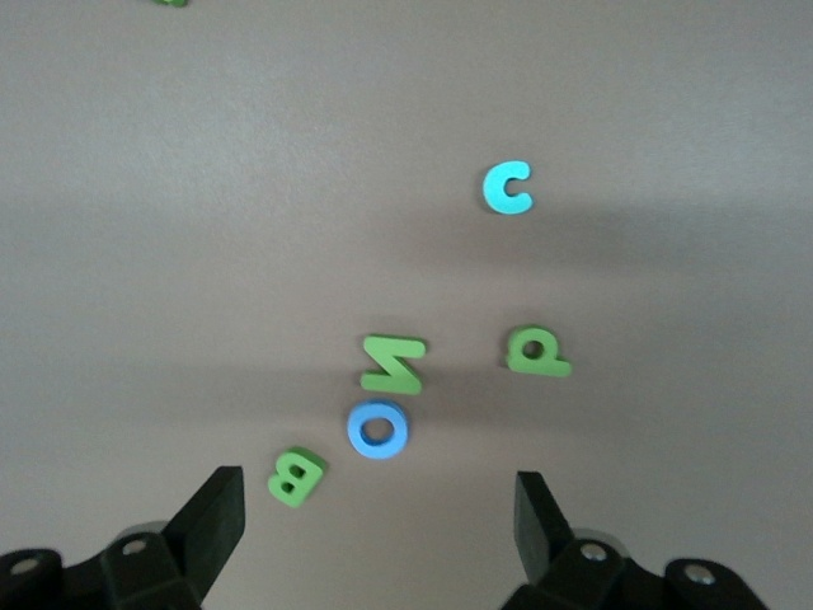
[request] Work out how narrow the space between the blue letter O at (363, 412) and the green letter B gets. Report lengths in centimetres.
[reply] around 2.2 cm
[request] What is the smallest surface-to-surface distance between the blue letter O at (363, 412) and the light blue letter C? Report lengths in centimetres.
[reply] around 11.2 cm
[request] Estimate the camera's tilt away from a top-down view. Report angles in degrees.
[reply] around 13°
